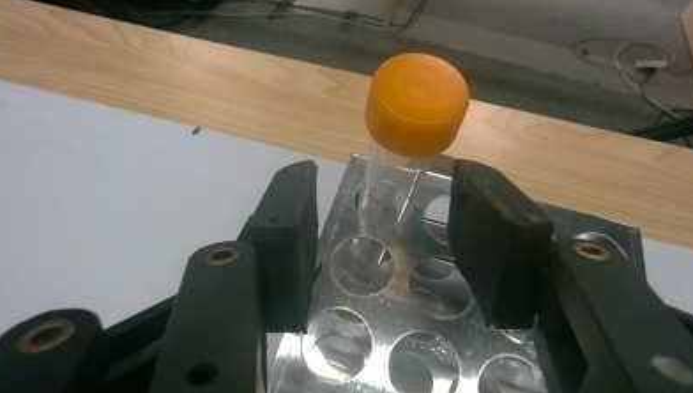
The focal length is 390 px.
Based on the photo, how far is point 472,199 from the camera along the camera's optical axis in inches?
3.44

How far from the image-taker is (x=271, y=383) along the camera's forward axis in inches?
3.82

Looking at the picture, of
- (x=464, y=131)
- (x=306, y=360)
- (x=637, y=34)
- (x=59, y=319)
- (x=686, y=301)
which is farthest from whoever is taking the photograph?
(x=637, y=34)

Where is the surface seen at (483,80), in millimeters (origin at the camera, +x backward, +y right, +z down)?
(-1314, 474, -401)

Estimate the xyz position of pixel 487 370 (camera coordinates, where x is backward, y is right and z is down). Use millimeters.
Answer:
(-99, 37, 46)

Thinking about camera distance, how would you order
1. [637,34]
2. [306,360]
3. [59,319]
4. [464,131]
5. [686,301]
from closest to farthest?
[59,319] → [306,360] → [686,301] → [464,131] → [637,34]

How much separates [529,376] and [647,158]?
24.9 cm

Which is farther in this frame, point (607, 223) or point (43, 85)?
point (43, 85)

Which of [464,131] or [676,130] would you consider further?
[676,130]

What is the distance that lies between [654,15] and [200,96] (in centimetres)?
206.4

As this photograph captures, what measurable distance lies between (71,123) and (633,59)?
1.806 metres

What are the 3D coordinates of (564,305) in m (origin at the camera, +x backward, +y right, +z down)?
(-0.065, 0.038, 0.019)

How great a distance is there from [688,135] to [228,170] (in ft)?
4.379

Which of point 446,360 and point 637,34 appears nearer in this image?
point 446,360

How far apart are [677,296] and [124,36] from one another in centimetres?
41.1

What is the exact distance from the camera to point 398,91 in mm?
79

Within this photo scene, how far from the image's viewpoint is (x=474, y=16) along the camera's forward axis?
60.11 inches

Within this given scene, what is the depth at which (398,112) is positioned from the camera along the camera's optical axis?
0.078m

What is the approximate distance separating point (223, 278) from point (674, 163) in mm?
326

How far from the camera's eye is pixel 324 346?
0.331ft

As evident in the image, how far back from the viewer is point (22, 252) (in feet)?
0.624

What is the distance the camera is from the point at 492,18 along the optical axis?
1.524 meters

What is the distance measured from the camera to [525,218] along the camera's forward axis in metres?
0.072
